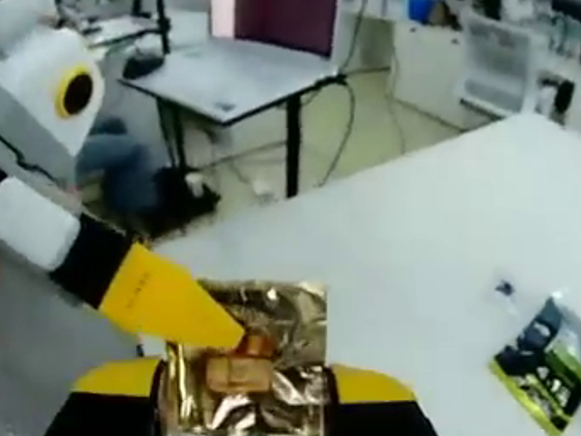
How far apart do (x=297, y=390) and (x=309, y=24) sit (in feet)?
1.89

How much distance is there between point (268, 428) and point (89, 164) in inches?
51.47

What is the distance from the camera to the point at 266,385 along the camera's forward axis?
0.395 ft

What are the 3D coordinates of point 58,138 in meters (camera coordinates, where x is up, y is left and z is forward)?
(0.036, 0.106, 0.139)

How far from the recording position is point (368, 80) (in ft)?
11.28

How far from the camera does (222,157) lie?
2070 millimetres

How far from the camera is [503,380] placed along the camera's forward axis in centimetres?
27.8

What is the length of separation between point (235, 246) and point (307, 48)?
0.37 meters

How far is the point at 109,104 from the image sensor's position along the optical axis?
1.40m

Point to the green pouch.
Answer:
(547, 361)

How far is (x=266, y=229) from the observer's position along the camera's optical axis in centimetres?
45.3

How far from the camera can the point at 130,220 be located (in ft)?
4.78

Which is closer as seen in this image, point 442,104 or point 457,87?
point 457,87

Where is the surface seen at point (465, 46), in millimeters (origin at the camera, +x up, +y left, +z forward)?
(927, -1017, 1691)

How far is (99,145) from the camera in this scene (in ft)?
3.94

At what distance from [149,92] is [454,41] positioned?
242.4 centimetres

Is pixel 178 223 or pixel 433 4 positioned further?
pixel 433 4

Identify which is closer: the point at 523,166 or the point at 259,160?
the point at 523,166
